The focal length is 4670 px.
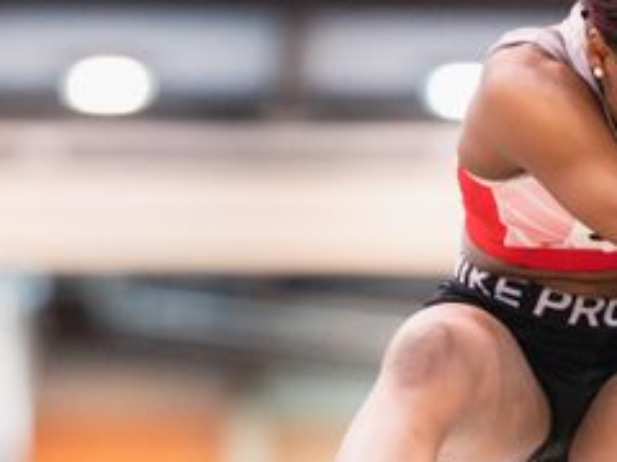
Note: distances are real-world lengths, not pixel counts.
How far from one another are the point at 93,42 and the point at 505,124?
8546mm

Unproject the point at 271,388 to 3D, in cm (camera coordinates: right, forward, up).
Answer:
(-14, 1788, -60)

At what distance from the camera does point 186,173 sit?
48.2 feet

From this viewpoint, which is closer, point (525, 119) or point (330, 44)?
point (525, 119)

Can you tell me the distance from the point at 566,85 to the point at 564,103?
5cm

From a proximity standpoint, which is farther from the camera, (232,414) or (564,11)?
(232,414)

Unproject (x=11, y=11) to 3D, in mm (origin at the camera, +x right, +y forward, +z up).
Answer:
(-835, 13186, 618)

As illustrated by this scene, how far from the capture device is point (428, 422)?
5495 millimetres

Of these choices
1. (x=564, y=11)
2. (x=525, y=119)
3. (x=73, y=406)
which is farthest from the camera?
(x=73, y=406)

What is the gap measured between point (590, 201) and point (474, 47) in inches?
341

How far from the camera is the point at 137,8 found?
43.2 feet

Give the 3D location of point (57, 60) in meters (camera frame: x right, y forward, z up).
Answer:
(-0.75, 14.08, 0.51)

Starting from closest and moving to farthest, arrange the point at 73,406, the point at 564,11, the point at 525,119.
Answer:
the point at 525,119
the point at 564,11
the point at 73,406

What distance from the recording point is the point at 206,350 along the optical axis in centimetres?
1698

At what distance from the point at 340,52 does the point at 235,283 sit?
2289mm

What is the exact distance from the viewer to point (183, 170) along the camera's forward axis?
14.7 meters

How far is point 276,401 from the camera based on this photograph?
58.7 ft

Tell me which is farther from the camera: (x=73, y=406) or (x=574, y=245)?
(x=73, y=406)

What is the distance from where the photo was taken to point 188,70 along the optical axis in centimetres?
1434

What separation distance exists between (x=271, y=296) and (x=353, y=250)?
7.41 feet

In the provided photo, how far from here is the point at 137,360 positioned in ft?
58.6

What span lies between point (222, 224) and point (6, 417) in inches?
68.9

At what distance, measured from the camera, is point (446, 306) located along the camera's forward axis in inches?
231
